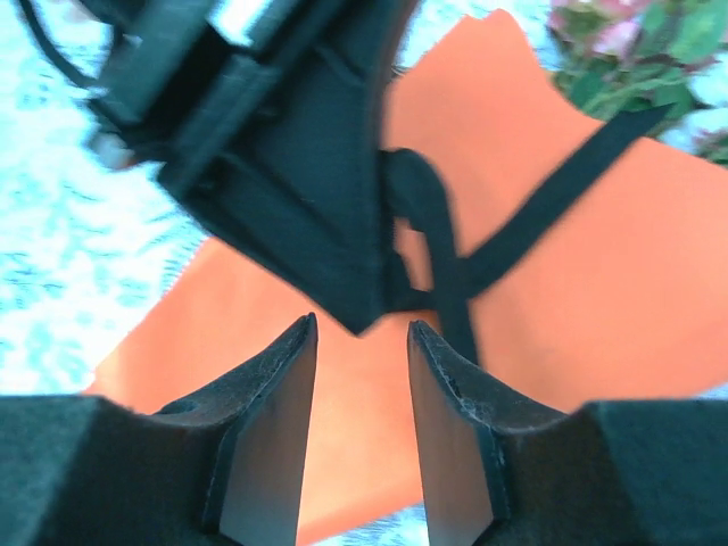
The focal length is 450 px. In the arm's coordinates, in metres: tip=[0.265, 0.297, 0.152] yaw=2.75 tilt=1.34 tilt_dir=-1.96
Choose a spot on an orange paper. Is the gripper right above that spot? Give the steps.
Orange paper: at (612, 312)
Where the gripper would land: (364, 395)
Gap right in the picture ≈ 0.138 m
Gap up in the picture ≈ 0.043 m
Picture right, in the arm's axes = (cos(yaw), sin(yaw)) = (cos(2.75), sin(2.75)) = (-0.924, 0.382)
Picture up, in the arm's axes = (-sin(yaw), cos(yaw)) = (-0.382, -0.924)
Move = gap right × picture right + gap up × picture up = 0.138 × (-0.924, 0.382) + 0.043 × (-0.382, -0.924) = (-0.144, 0.013) m
Goal = tip + move = (0.265, 0.297) + (-0.144, 0.013) = (0.121, 0.310) m
Length of the move = √((-0.144)² + 0.013²) = 0.145 m
Lined up (within 0.02 m)? 0.145 ≥ 0.02, so no
